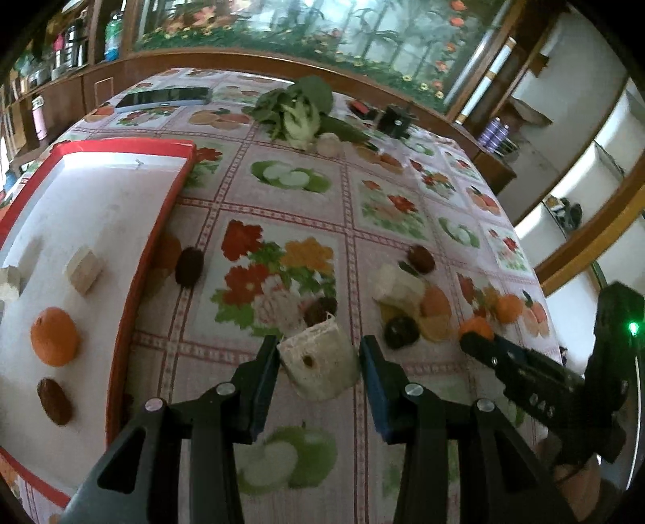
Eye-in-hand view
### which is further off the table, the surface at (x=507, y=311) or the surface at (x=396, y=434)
surface at (x=396, y=434)

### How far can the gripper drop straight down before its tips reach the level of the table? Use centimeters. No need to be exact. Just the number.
3

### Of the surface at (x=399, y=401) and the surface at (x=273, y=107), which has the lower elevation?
surface at (x=273, y=107)

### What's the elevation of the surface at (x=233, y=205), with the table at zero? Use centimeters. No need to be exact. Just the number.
0

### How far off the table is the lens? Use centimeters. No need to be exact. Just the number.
15

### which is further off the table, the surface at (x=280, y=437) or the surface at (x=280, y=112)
surface at (x=280, y=112)

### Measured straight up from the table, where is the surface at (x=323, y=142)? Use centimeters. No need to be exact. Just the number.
2

